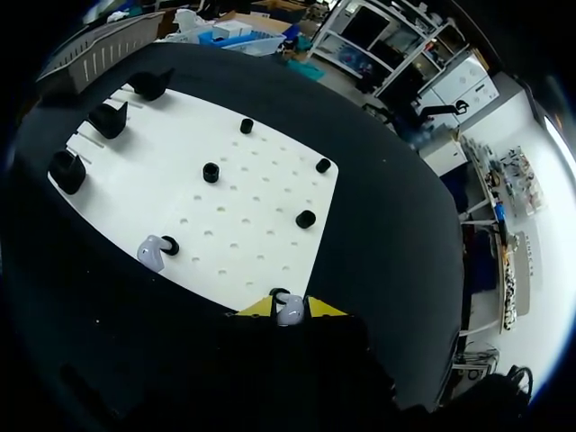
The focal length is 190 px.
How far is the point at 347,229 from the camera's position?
0.177 m

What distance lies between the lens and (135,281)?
0.096 m

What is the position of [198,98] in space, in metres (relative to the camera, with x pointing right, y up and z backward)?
(-0.098, 0.134, -0.148)

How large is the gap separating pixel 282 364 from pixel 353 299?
0.084m

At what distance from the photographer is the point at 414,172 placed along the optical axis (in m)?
0.282

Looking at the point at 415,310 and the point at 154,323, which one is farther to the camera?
the point at 415,310

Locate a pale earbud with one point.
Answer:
(290, 315)

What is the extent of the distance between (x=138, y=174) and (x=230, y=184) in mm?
80

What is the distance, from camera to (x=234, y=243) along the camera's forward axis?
0.415ft

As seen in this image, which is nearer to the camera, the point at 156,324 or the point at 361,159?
the point at 156,324

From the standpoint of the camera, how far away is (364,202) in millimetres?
198

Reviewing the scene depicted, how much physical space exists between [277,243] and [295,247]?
14 mm

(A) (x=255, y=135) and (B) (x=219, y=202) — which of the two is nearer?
(B) (x=219, y=202)

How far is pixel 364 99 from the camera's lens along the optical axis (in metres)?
2.002

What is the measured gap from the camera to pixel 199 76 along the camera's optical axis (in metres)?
0.171

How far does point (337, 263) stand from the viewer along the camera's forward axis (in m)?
0.161

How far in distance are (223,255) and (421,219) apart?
0.905 ft

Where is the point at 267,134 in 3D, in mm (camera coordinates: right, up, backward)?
(-23, 87, -166)
